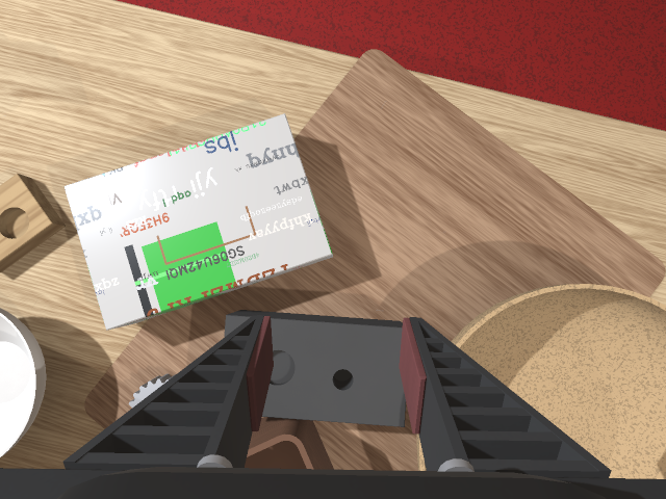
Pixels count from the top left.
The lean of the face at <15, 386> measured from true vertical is 90°.
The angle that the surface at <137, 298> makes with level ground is 0°.
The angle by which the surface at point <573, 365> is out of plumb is 90°.
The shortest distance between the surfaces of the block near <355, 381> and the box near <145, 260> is 19 millimetres.
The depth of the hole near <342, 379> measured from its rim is 27 millimetres.
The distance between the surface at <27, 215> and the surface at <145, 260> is 138 millimetres.
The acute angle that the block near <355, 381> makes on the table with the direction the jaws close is 3°.
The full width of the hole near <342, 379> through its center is 16 millimetres.
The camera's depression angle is 86°.
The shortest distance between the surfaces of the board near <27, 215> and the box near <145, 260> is 35 millimetres.
